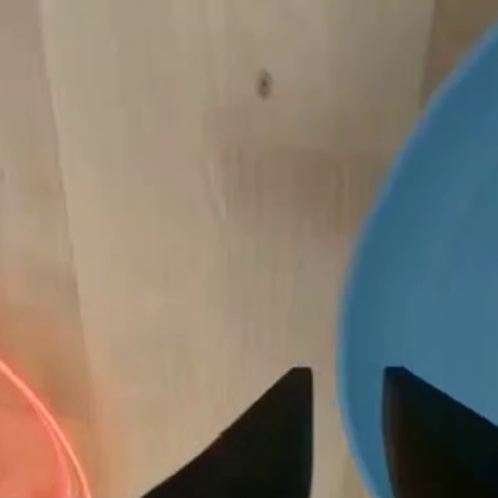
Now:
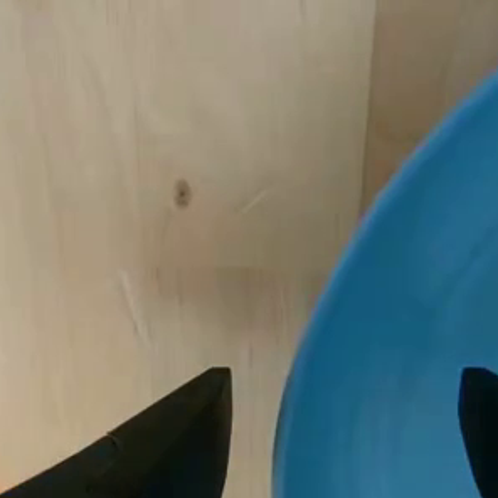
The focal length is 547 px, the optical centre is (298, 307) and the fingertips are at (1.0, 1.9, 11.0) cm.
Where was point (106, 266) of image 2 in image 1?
[194, 150]
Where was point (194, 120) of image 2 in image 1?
[281, 18]
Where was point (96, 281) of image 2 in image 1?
[184, 164]
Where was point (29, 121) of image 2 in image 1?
[134, 16]
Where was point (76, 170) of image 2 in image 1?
[173, 61]
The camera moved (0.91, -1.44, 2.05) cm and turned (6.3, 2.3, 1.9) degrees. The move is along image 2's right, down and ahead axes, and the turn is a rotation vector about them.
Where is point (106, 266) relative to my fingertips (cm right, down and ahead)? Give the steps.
Same point in image 1: (194, 150)
Lens distortion: small
Corrected for the turn = (194, 150) rotated by (-6.3, -2.3, -1.9) degrees = (170, 216)
Disparity in x = 170 - 106 = 64 px
Pixels from centre = 170 - 298 = -128 px
Depth = (focal length · move right - pixels from centre · move ahead) / disparity = (547 · 0.91 - (-128) · 2.05) / 64 = (497.77 - (-262.4)) / 64 = 760.17 / 64 = 11.9 cm
Right of the camera = (x - centre x) · depth / focal length = (106 - 298) · 11.9 / 547 = -4.2 cm
Down from the camera = (y - centre y) · depth / focal length = (266 - 307) · 11.9 / 547 = -0.9 cm
From the fingertips = (right, down, depth) - fingertips = (-4.2, -0.9, 11.9) - (1.0, 1.9, 11.0) = (-5.2, -2.8, 0.9) cm
Would closing now pinch that exact spot? no
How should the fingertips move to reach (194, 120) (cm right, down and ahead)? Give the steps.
Same point in image 1: (281, 18)
Lens distortion: small
Corrected for the turn = (281, 18) rotated by (-6.3, -2.3, -1.9) degrees = (252, 91)
Disparity in x = 252 - 194 = 58 px
Pixels from centre = 252 - 298 = -46 px
Depth = (focal length · move right - pixels from centre · move ahead) / disparity = (547 · 0.91 - (-46) · 2.05) / 58 = (497.77 - (-94.3)) / 58 = 592.07 / 58 = 10.2 cm
Right of the camera = (x - centre x) · depth / focal length = (194 - 298) · 10.2 / 547 = -1.9 cm
Down from the camera = (y - centre y) · depth / focal length = (120 - 307) · 10.2 / 547 = -3.5 cm
From the fingertips = (right, down, depth) - fingertips = (-1.9, -3.5, 10.2) - (1.0, 1.9, 11.0) = (-2.9, -5.4, -0.8) cm
Would closing now pinch that exact spot? no
